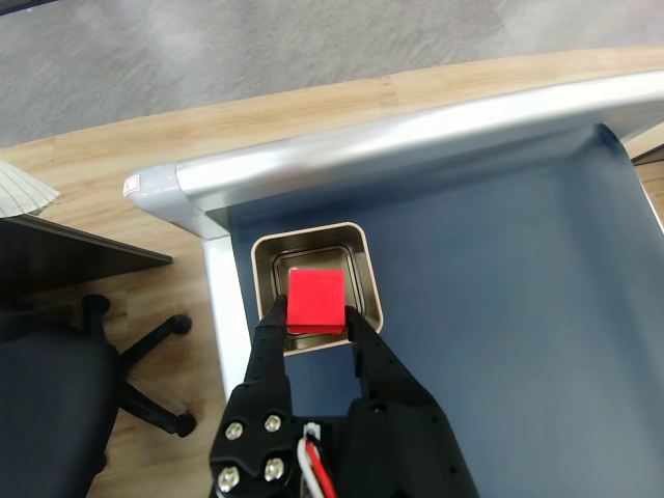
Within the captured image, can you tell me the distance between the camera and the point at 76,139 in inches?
47.72

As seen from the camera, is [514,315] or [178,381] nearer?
[514,315]

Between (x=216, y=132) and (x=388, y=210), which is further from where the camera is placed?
(x=216, y=132)

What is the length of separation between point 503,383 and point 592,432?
0.092 metres

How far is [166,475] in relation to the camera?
3.025 ft

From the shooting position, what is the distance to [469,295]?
25.4cm

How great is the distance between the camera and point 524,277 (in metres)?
0.258

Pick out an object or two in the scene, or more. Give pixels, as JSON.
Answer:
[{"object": "red cube", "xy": [315, 300]}, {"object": "container", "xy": [368, 281]}]

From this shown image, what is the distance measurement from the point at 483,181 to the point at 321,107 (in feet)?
3.941

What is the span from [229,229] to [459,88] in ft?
4.991

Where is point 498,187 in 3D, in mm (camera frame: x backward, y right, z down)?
(-279, 190, -67)

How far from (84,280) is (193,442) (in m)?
0.774

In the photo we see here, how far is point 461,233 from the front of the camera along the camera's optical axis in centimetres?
26.8

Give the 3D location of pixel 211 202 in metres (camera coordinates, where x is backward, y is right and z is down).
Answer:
(-0.196, -0.087, -0.035)

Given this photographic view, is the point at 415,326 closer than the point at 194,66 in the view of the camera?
Yes

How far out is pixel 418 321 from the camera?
9.75 inches

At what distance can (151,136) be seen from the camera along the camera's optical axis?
1.218 meters

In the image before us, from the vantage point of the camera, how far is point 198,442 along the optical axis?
951 millimetres
